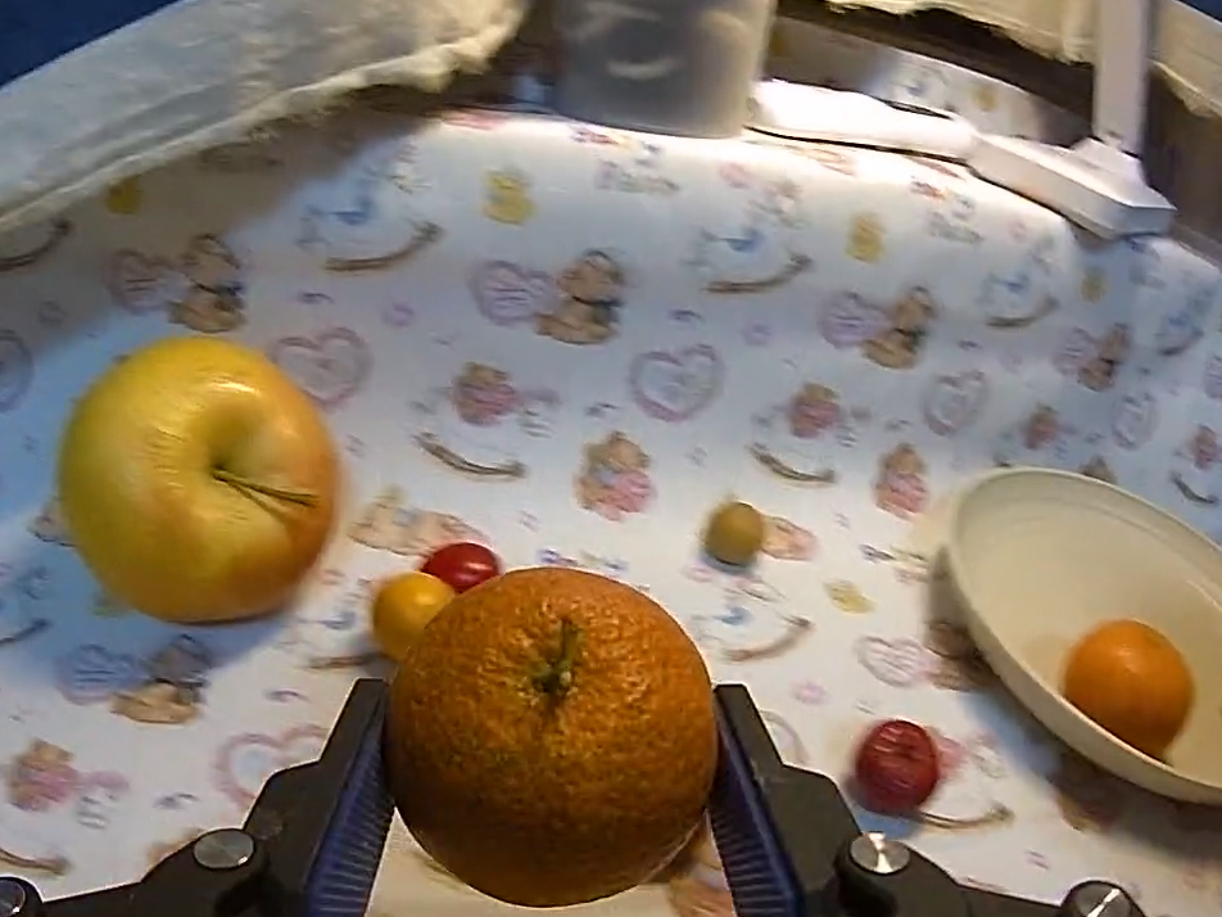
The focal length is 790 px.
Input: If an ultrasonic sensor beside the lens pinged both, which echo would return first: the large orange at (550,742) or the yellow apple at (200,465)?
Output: The large orange
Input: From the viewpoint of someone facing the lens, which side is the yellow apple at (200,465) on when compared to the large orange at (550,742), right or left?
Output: Right
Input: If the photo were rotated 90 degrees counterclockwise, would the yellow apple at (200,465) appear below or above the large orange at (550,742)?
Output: Below
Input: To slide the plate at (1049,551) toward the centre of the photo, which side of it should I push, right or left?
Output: Right
